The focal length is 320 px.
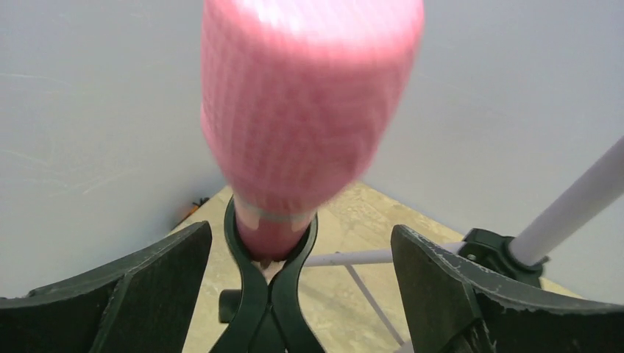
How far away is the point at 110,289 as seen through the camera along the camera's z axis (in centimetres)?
7.5

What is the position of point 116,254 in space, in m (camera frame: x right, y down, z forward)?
(-0.273, 0.105, 0.431)

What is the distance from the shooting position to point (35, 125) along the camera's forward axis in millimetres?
276

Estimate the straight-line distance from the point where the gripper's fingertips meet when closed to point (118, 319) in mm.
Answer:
82

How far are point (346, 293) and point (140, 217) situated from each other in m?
0.31

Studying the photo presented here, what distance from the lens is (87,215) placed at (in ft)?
1.20

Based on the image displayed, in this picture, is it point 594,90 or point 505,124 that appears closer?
point 594,90

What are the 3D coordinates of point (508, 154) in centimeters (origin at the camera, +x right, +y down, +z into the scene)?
(28.4, -3.4, 46.4)

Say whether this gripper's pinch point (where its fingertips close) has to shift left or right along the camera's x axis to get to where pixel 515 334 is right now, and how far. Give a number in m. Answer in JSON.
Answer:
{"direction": "right", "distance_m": 0.044}

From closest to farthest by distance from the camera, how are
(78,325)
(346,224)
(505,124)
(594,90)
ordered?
(78,325) → (594,90) → (505,124) → (346,224)

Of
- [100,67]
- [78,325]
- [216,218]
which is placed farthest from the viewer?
[216,218]

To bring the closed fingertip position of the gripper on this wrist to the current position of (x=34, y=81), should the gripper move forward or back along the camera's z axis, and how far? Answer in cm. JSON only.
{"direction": "forward", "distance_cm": 11.3}

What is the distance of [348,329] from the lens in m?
0.42

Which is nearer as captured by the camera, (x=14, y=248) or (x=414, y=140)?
(x=14, y=248)

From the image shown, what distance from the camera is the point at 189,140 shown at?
0.46 meters

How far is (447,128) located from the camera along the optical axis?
0.49 meters

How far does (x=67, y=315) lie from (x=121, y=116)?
343mm

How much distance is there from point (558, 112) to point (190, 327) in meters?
0.54

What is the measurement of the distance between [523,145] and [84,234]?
0.58m

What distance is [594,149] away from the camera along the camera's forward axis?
1.340 feet

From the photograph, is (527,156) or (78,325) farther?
(527,156)

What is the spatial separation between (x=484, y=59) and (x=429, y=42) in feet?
0.25

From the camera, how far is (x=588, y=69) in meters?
0.37

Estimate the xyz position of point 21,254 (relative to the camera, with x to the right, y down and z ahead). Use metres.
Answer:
(-0.296, 0.077, 0.316)

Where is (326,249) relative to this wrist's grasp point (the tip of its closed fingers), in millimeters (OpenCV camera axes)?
(24, 90, 356)

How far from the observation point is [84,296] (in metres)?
0.07

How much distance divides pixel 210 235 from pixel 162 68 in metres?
0.29
